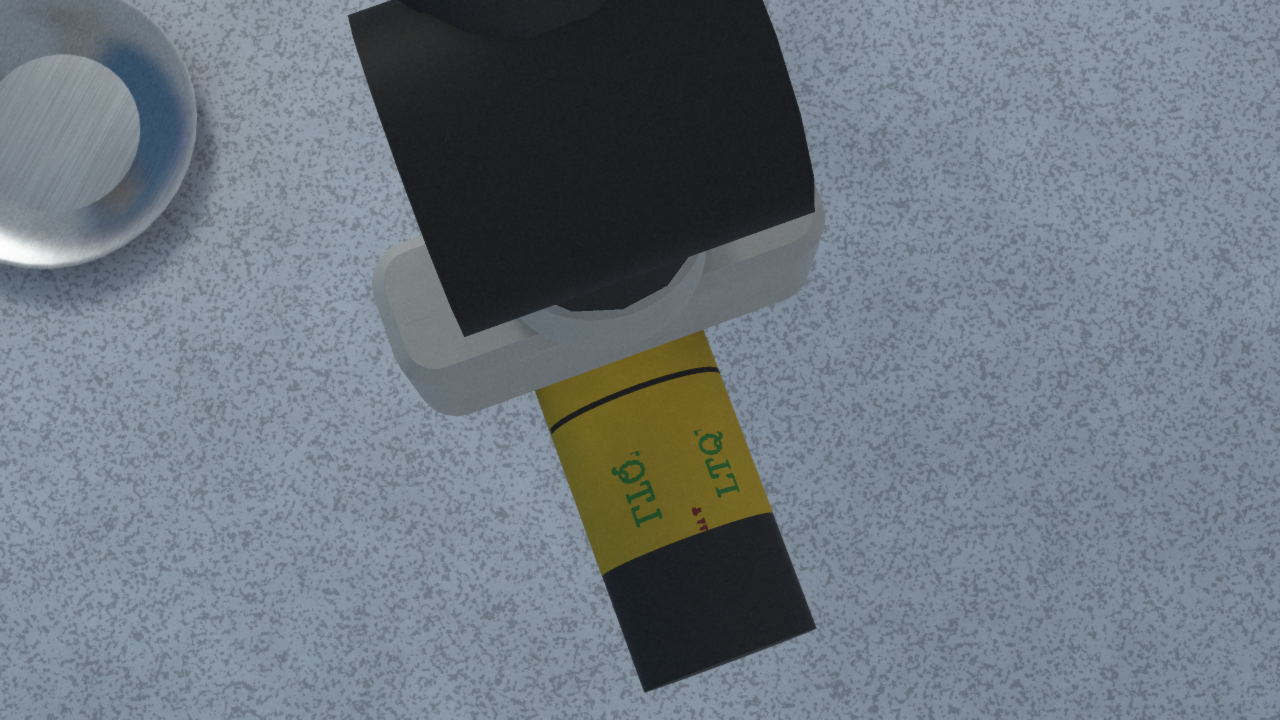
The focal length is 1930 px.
Measured from the camera, pixel (138,20) sits behind pixel (440,273) by 62.3 cm.
Between pixel (440,273) and pixel (181,166), the distance is 64.5 cm.
The estimated depth of pixel (171,636) from the camera is 97.8 cm.
The depth of pixel (159,46) is 100.9 cm.
The camera's distance to pixel (181,166) comes out to 99.7 cm.
The distance from pixel (159,46) to pixel (171,636) is 30.5 cm.
Along the camera's viewing axis, pixel (793,65) is 102.1 cm out.
